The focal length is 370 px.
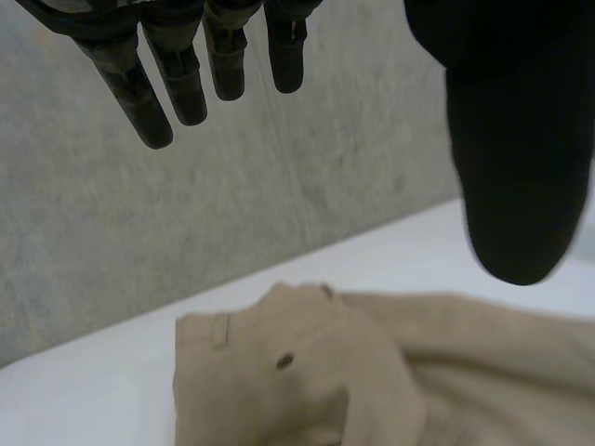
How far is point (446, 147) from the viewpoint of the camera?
759 mm

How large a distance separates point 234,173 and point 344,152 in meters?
0.21

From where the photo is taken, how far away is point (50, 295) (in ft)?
1.86

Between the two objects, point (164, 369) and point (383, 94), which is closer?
point (164, 369)

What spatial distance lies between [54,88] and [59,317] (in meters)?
0.35

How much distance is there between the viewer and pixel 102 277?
588 millimetres

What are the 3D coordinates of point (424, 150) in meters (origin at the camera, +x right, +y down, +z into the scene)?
(0.257, -0.155, 0.742)

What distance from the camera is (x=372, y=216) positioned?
2.393 feet

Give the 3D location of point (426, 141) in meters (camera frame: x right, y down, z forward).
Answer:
(0.260, -0.172, 0.740)

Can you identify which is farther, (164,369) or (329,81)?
(329,81)

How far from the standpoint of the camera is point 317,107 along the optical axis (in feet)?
2.14

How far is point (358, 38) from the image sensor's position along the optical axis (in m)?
0.66

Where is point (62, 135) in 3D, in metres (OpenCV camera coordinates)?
(-0.348, -0.134, 0.534)

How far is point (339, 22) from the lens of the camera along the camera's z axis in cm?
63.8

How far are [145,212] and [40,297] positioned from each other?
206 millimetres

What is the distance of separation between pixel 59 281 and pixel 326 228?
0.46 metres

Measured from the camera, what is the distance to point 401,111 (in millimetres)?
708

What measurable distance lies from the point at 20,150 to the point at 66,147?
5.8cm

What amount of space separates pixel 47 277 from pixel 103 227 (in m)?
0.11

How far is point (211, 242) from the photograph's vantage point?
63.5cm
